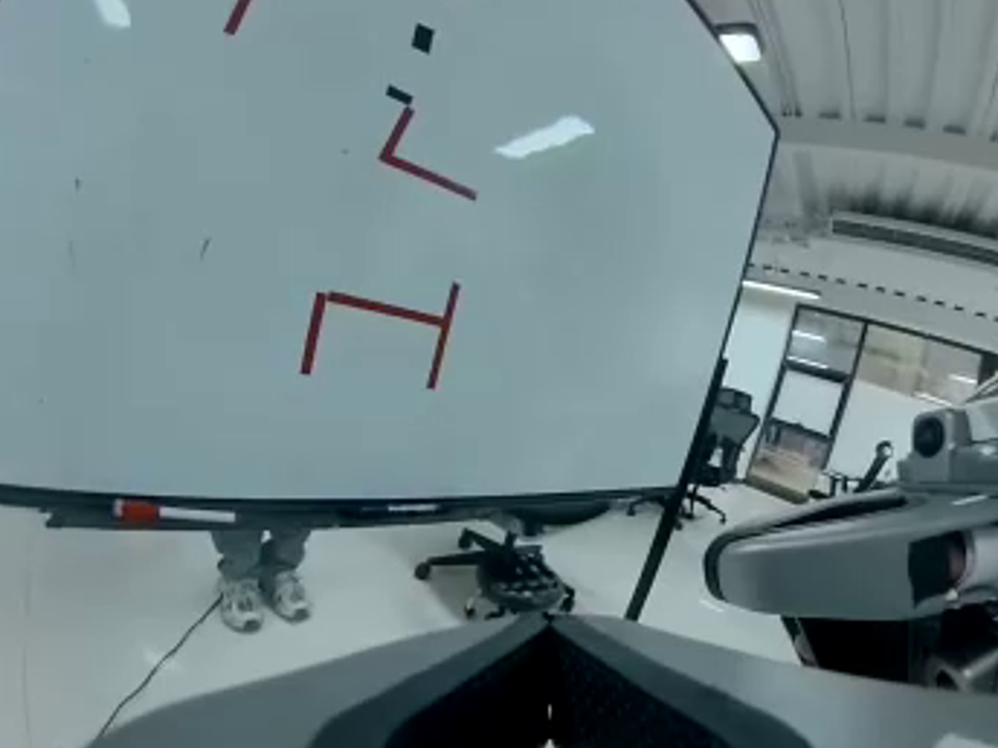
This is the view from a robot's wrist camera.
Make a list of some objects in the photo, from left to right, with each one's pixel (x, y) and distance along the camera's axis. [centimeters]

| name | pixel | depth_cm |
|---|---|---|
| black office chair | [512, 578] | 162.3 |
| black office chair | [732, 421] | 352.2 |

